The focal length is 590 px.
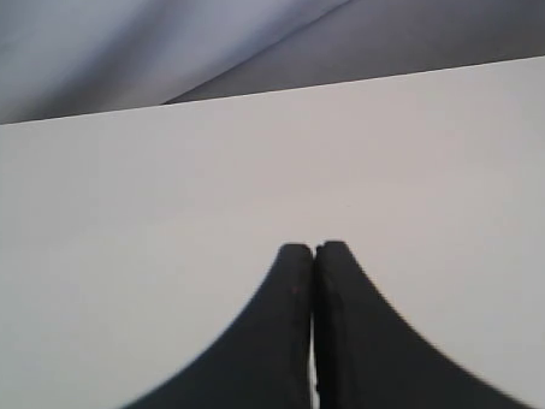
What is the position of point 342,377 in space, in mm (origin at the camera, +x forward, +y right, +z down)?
(73, 8, 21)

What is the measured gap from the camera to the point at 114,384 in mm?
364

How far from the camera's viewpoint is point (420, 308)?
384 millimetres

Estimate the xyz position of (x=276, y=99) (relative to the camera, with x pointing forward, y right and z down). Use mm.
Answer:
(675, 4, -121)

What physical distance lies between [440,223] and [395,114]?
0.192 m

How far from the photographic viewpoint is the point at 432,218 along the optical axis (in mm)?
458

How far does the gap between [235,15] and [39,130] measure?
386 mm

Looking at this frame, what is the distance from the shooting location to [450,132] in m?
0.567

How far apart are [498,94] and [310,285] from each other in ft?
1.953

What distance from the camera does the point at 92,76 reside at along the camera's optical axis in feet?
3.083

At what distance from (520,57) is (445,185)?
664mm

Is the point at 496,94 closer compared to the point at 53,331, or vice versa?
the point at 53,331

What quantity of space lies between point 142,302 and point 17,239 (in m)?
0.143

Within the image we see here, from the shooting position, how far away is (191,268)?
0.441 m

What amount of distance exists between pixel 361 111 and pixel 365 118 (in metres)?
0.018

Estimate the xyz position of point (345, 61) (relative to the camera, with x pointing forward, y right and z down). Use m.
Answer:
(0.992, 0.125, -0.244)

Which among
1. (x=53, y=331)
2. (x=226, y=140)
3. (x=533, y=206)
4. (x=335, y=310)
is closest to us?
(x=335, y=310)

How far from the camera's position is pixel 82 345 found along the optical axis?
0.392m

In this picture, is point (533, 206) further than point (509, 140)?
No

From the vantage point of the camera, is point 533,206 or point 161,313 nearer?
point 161,313

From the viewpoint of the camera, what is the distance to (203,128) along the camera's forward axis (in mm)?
628

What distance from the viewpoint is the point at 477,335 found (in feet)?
1.185

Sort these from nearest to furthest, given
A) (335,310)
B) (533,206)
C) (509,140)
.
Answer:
(335,310) → (533,206) → (509,140)
